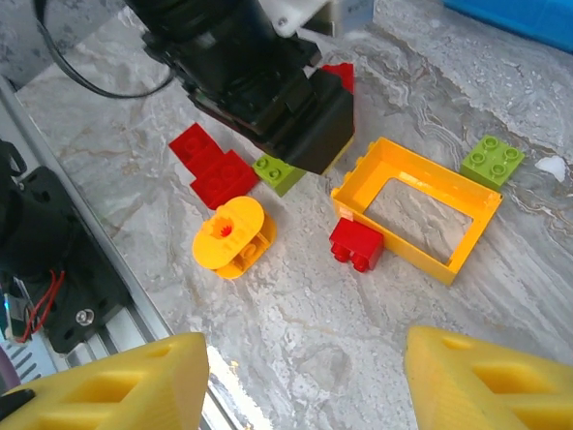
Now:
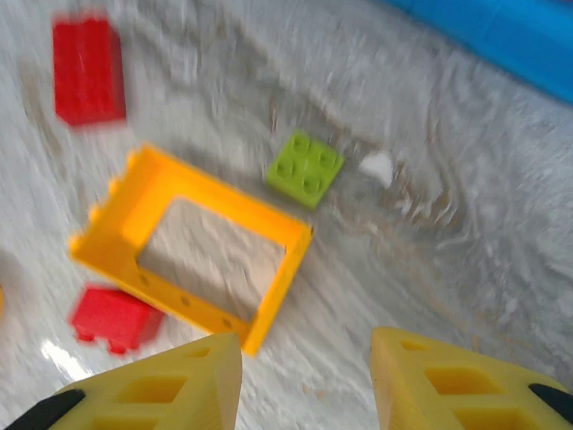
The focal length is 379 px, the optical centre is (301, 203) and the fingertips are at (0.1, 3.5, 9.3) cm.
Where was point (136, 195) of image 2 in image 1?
[368, 171]
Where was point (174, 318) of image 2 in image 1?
[389, 253]
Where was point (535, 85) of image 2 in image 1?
out of view
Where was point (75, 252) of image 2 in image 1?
[334, 196]
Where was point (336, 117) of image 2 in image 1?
[515, 132]
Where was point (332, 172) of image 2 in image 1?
[515, 163]
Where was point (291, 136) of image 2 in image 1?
[482, 139]
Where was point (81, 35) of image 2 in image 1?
[339, 72]
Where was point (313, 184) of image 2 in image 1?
[500, 168]
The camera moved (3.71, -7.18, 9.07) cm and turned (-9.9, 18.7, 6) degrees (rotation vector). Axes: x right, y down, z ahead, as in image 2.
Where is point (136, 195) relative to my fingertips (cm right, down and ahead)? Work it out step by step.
In image 1: (368, 171)
Lens distortion: small
With the camera's turn undone = (368, 171) rotated by (9.9, -18.7, -6) degrees = (236, 103)
Parallax in x = 236 − 136 = 100 px
Pixels from centre = 236 − 301 = -65 px
Depth = (focal length × move right − pixels from centre × move ahead) ÷ parallax = (379 × 3.71 − (-65) × 9.07) ÷ 100 = (1406.09 − (-589.55)) ÷ 100 = 1995.64 ÷ 100 = 20.0 cm
Right of the camera = (x − centre x) × depth ÷ focal length = (136 − 301) × 20.0 ÷ 379 = -8.7 cm
Down from the camera = (y − centre y) × depth ÷ focal length = (195 − 203) × 20.0 ÷ 379 = -0.4 cm
Offset = (right, down, depth) − fingertips = (-8.7, -0.4, 20.0) − (0.1, 3.5, 9.3) = (-8.8, -3.9, 10.7) cm
Is that point where the fingertips would close? no
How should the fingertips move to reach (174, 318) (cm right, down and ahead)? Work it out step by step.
In image 1: (389, 253)
Lens distortion: small
With the camera's turn undone = (389, 253) rotated by (9.9, -18.7, -6) degrees = (265, 184)
Parallax in y = 184 − 318 = -134 px
Pixels from centre = 184 − 203 = -19 px
Depth = (focal length × move down − pixels from centre × move ahead) ÷ parallax = (379 × (-7.18) − (-19) × 9.07) ÷ (-134) = (-2721.22 − (-172.33)) ÷ (-134) = -2548.89 ÷ (-134) = 19.0 cm
Right of the camera = (x − centre x) × depth ÷ focal length = (174 − 301) × 19.0 ÷ 379 = -6.4 cm
Down from the camera = (y − centre y) × depth ÷ focal length = (318 − 203) × 19.0 ÷ 379 = 5.8 cm
Offset = (right, down, depth) − fingertips = (-6.4, 5.8, 19.0) − (0.1, 3.5, 9.3) = (-6.5, 2.3, 9.7) cm
Is that point where the fingertips would close? no
